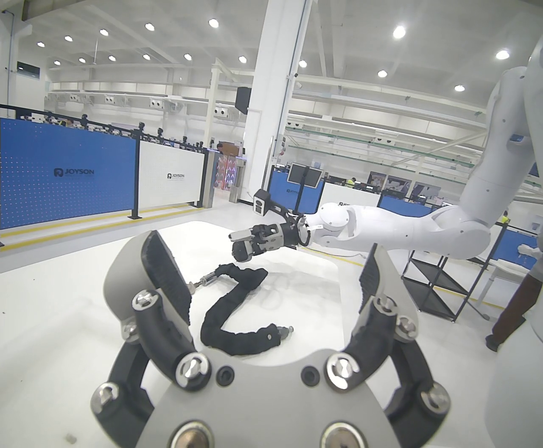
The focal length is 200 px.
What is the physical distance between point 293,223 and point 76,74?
27.121 feet

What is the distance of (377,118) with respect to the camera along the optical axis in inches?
189.21

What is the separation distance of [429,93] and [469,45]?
1071 mm

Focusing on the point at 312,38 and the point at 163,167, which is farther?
the point at 312,38

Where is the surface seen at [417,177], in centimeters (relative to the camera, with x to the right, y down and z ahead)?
(372.0, -131.3, 482.1)

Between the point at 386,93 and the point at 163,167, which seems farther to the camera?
the point at 386,93

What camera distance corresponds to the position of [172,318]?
7.8cm

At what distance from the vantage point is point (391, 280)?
9.2 centimetres

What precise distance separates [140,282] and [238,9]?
543.0 centimetres

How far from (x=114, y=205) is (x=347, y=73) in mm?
5262

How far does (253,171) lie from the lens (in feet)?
14.805

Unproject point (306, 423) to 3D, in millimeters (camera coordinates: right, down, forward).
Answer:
(10, 47, 47)

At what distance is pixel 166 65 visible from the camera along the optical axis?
4.760 m

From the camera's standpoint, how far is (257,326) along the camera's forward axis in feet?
1.123

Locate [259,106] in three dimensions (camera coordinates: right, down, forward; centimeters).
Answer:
(-11.7, -250.2, 401.7)

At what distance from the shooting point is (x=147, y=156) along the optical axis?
264.4cm

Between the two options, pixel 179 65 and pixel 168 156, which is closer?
pixel 168 156

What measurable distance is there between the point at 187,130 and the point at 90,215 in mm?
3634

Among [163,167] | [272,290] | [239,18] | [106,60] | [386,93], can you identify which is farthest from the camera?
[106,60]

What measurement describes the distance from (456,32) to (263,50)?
3.212 meters

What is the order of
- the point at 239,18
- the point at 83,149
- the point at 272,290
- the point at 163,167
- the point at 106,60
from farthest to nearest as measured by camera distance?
the point at 106,60, the point at 239,18, the point at 163,167, the point at 83,149, the point at 272,290

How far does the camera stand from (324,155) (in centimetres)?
529.4

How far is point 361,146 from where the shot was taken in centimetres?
505.9
